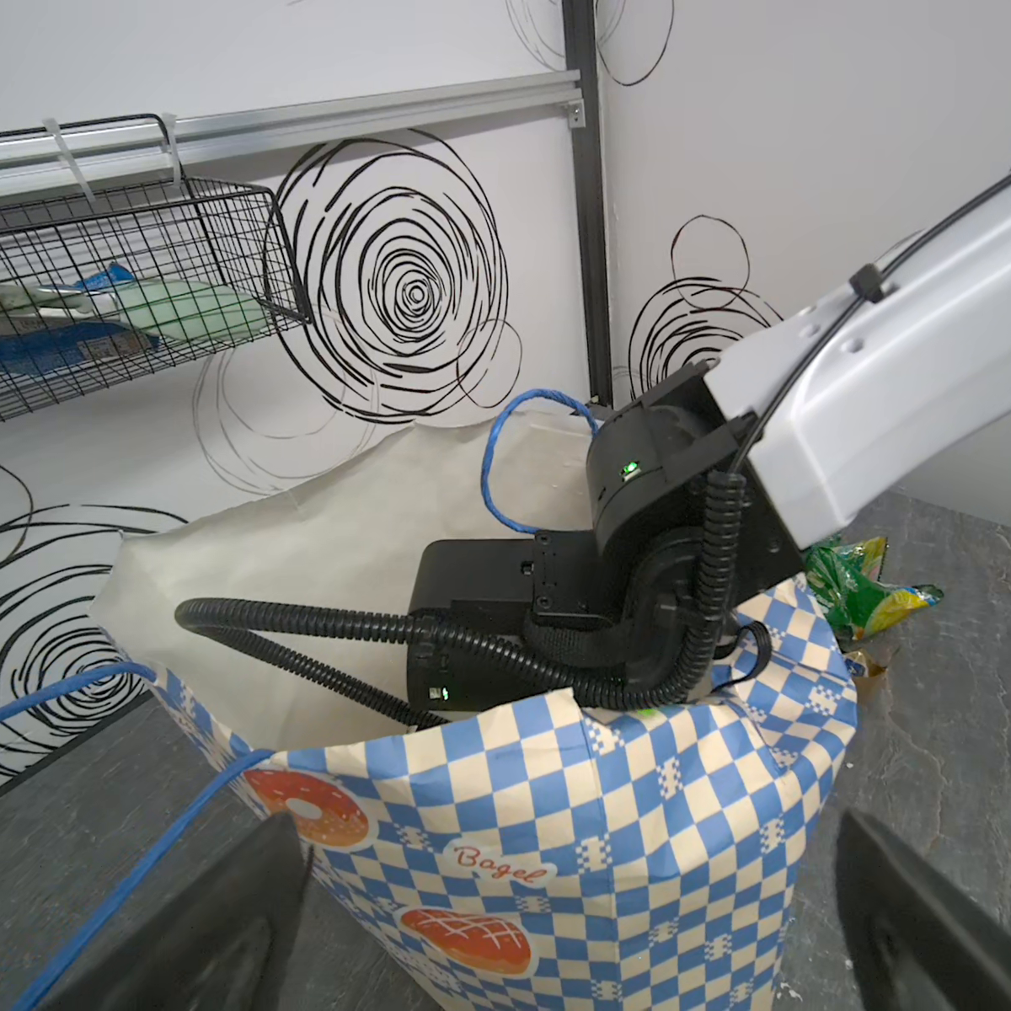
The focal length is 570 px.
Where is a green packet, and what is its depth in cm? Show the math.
Pixel: (866, 605)
Edges: (853, 543), (893, 624)
Size in the image = sqrt((893 - 853)**2 + (624 - 543)**2) = 90 px
True size ~ 7.7 cm
Depth = focal length * true size / size in the image = 570 * 7.7 / 90 = 48.8 cm
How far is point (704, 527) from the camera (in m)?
0.184
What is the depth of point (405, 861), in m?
0.184
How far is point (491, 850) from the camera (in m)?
0.174
